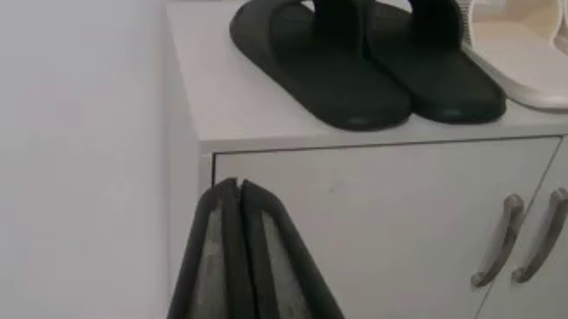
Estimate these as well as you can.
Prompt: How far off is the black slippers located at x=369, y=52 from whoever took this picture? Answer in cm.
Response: It's roughly 39.3 cm from the lens.

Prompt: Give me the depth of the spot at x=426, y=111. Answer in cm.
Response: 34.3 cm.

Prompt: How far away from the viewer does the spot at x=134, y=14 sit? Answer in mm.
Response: It's 497 mm away.

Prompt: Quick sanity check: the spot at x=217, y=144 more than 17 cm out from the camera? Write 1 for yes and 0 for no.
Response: 1

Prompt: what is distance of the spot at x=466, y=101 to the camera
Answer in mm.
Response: The camera is 344 mm from the spot at x=466, y=101.

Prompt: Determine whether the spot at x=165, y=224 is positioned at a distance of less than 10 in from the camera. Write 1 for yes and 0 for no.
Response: 0

